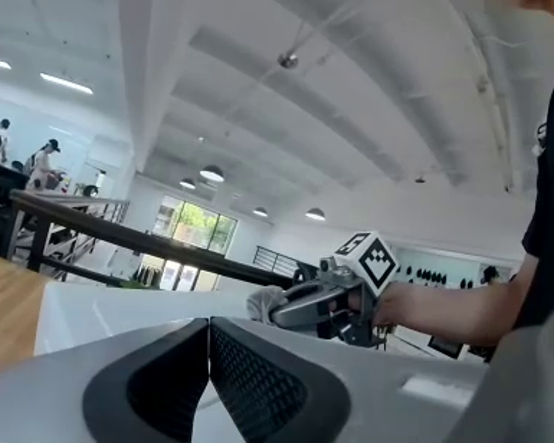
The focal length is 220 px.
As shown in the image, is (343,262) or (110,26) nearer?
(343,262)

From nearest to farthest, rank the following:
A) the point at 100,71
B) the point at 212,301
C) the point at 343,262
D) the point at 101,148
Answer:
1. the point at 343,262
2. the point at 212,301
3. the point at 100,71
4. the point at 101,148

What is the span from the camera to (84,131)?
3.397 meters

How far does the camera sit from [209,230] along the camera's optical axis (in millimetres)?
5710

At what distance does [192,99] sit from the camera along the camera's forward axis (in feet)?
12.590

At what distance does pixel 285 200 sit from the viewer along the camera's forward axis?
6.579 meters

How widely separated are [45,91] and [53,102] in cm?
37.3

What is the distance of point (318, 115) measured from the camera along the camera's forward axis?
379.5cm

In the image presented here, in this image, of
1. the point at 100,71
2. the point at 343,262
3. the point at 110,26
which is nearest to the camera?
the point at 343,262

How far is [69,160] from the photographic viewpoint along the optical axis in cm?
335.5

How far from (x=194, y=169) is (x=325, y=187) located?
378.6 cm

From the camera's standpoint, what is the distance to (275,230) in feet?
20.814

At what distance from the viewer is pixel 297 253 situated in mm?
6001

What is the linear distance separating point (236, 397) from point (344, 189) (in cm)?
653.2

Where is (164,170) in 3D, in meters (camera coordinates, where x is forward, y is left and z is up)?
(5.372, 3.050, 1.434)

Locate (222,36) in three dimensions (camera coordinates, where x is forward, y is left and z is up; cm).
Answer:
(247.3, 61.1, 265.6)

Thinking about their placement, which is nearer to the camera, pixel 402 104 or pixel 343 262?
pixel 343 262

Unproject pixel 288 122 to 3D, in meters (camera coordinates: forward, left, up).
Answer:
(4.248, -0.297, 1.965)

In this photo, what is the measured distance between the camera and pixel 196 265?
3.273 feet

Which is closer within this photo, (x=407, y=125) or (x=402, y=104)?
(x=402, y=104)

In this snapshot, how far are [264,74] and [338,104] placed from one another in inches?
54.61

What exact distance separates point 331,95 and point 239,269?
3.468m

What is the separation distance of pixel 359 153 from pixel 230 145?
10.278ft
